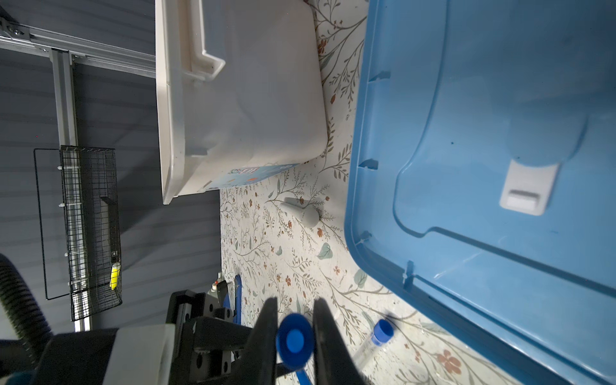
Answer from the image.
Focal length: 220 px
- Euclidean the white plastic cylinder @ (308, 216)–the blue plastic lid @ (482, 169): 183 mm
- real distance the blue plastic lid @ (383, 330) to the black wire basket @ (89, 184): 758 mm
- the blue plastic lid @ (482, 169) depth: 139 mm
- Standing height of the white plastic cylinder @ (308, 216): 23 mm
